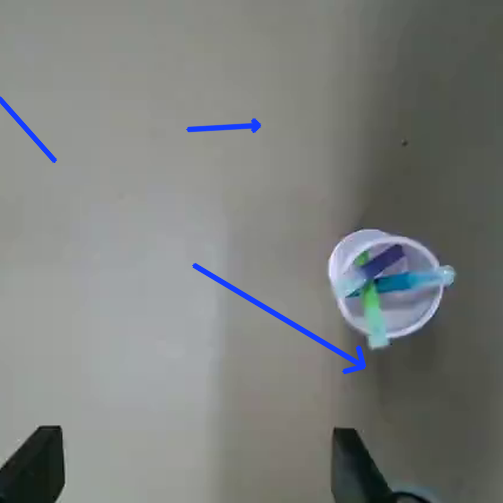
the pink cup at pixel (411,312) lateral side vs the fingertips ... Right.
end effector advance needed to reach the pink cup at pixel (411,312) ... 26.6 centimeters.
